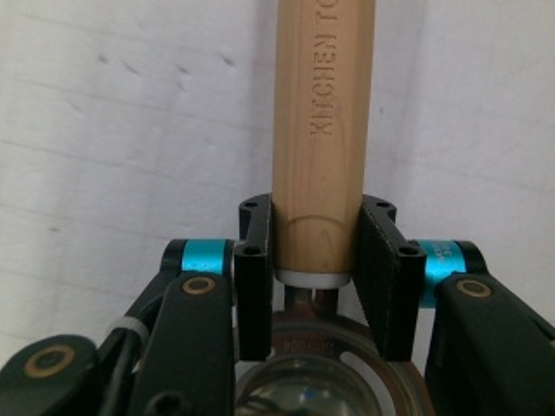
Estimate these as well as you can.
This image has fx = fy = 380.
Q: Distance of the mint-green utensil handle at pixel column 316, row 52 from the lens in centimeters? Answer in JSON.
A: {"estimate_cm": null}
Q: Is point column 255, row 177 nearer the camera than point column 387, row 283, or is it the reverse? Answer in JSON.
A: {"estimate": "point column 387, row 283"}
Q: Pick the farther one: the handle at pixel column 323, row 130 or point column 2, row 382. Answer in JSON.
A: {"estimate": "handle at pixel column 323, row 130"}
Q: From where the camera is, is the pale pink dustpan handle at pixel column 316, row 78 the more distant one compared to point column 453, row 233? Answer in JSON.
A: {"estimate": null}
